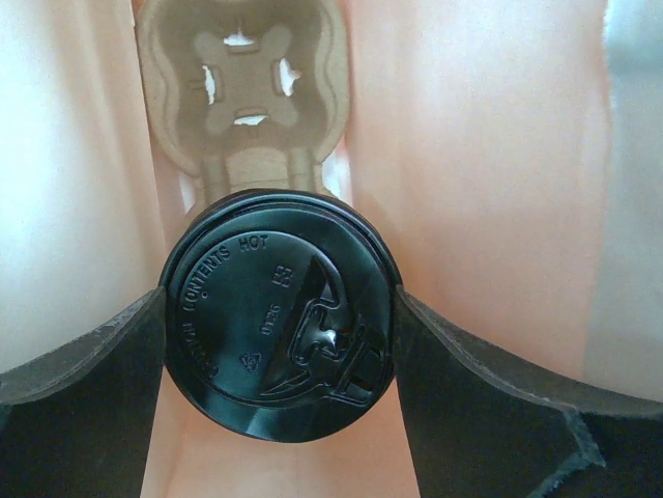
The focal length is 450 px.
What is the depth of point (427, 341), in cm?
11.0
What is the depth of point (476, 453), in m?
0.083
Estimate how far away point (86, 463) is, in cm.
8.3
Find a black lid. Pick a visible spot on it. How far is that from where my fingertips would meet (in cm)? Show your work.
Where the fingertips would meet: at (279, 300), depth ~ 14.9 cm
Black lid: at (282, 275), depth ~ 13.9 cm
Forward = object depth - fingertip depth = 13.9 - 14.9 = -1.0 cm
Right of the fingertips ~ 0.1 cm
Down from the fingertips ~ -0.9 cm
Straight-line distance = sqrt(forward**2 + right**2 + down**2) = sqrt((-1.0)**2 + 0.1**2 + (-0.9)**2) = 1.3 cm
